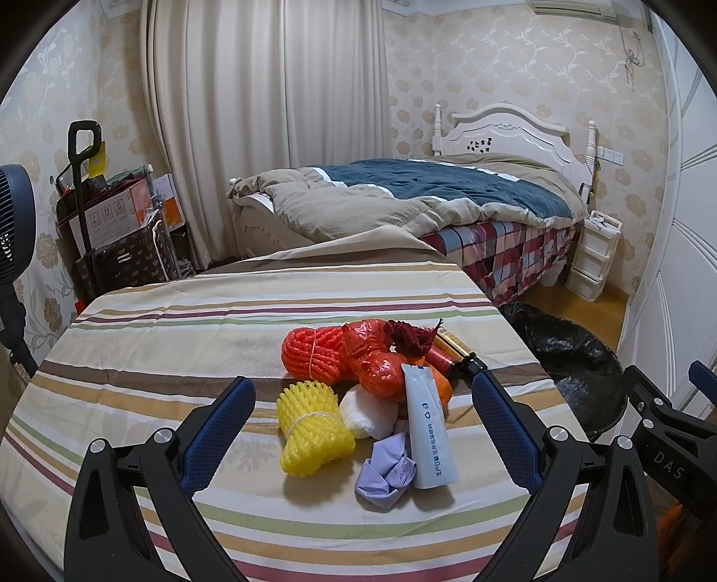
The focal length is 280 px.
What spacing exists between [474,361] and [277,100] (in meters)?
2.129

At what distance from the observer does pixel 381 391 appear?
185mm

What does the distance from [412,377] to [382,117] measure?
2.676 meters

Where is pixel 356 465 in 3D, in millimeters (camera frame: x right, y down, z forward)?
(-3, 126, 183)

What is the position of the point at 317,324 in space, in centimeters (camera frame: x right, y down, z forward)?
(-5.1, 2.9, 33.1)

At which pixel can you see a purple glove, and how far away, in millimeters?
(388, 470), 165 millimeters

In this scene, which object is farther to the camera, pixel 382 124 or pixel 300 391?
pixel 382 124

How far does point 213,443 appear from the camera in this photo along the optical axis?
73 millimetres

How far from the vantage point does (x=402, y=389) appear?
18.5 centimetres

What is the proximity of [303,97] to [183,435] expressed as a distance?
228.8cm

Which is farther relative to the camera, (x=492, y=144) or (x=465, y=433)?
(x=492, y=144)

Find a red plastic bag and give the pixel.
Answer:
[374, 358]

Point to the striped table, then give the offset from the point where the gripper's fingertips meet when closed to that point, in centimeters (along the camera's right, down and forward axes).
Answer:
(135, 358), offset (-29.9, 4.2, 13.8)

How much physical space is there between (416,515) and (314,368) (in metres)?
0.147

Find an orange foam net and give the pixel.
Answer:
(312, 354)

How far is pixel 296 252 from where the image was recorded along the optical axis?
478 millimetres

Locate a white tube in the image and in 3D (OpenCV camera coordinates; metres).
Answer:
[428, 430], at (0.046, 0.087, 0.166)

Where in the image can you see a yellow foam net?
[314, 428]

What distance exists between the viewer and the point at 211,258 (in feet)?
6.050

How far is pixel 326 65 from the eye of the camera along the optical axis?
161.2 centimetres

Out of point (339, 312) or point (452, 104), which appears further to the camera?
point (452, 104)

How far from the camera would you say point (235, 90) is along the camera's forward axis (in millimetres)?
1356

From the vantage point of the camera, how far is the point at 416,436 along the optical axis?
0.543 feet
